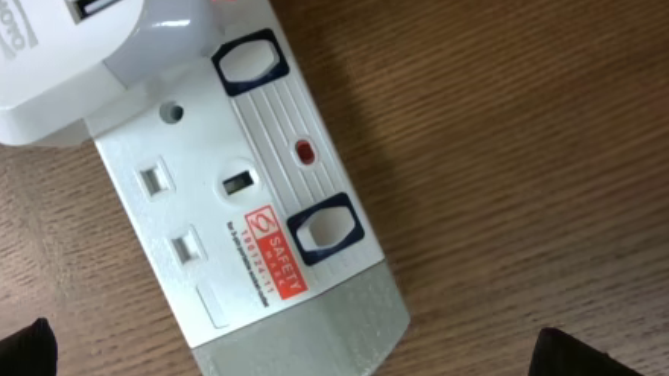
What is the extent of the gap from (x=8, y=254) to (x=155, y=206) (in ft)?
0.236

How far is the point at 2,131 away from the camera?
0.369ft

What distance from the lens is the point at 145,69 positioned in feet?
0.375

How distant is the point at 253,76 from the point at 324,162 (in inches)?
1.31

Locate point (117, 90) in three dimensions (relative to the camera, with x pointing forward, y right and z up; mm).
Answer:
(115, -52, 24)

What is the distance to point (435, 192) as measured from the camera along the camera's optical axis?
0.557 feet

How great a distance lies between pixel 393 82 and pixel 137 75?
0.085 m

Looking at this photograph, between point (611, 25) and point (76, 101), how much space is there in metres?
0.164

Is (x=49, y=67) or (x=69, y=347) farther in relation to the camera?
(x=69, y=347)

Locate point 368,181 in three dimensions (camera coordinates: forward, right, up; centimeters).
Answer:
(16.9, 1.1, 0.2)

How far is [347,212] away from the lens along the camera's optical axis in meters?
0.150

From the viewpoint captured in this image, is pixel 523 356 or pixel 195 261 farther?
pixel 523 356

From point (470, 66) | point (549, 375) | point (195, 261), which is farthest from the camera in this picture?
point (470, 66)

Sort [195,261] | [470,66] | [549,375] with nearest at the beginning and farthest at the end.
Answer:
[549,375] < [195,261] < [470,66]

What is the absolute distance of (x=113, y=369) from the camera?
173mm

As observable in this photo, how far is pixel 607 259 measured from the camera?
17.2cm

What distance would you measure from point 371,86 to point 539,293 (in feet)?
0.293

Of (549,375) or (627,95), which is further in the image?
(627,95)

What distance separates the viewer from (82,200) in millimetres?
168

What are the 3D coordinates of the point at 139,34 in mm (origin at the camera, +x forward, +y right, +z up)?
(108, -45, 35)

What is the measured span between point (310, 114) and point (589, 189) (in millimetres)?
96

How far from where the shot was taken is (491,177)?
0.557ft

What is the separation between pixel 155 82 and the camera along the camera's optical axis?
12.4cm
